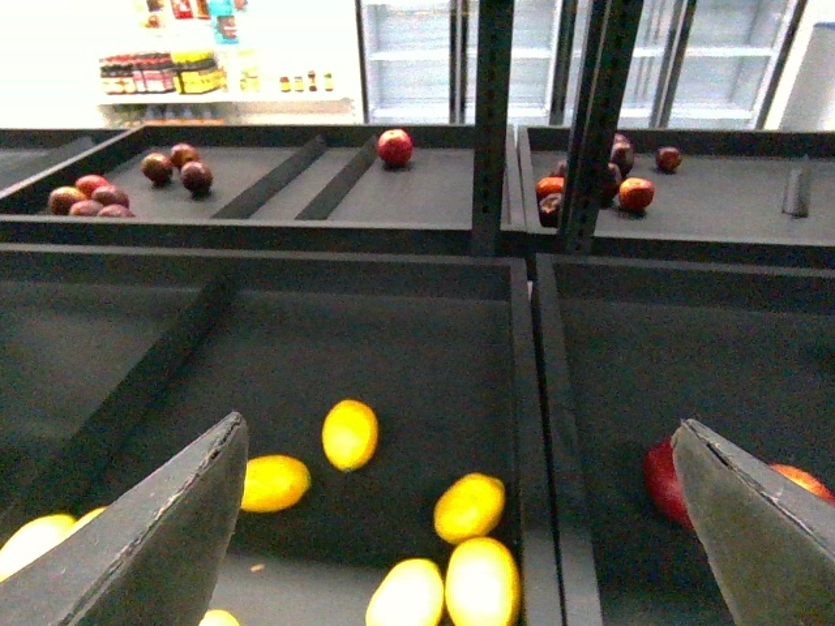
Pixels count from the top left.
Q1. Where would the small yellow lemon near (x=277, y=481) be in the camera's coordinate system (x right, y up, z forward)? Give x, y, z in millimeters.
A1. (-146, -168, 536)

